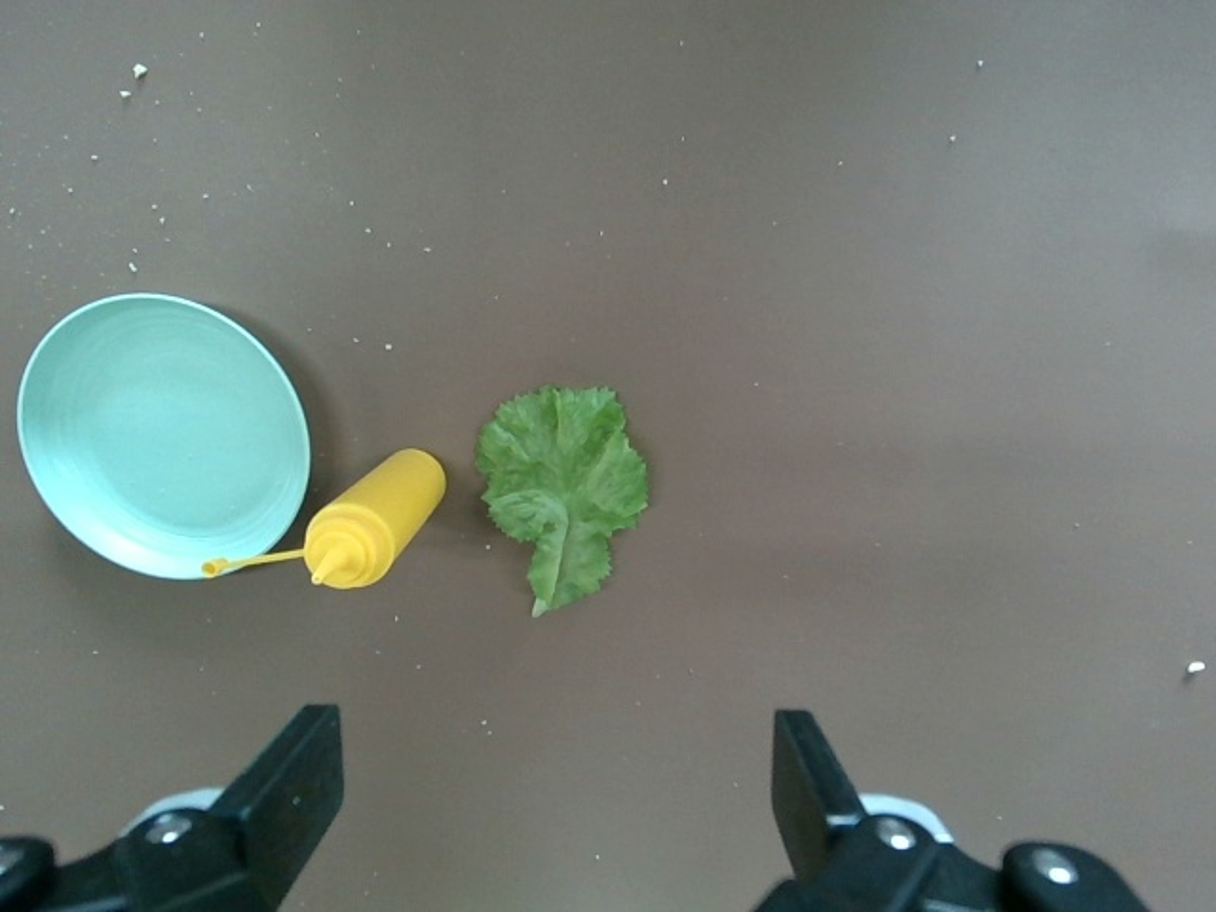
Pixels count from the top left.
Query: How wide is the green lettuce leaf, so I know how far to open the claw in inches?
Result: ~4.4 inches
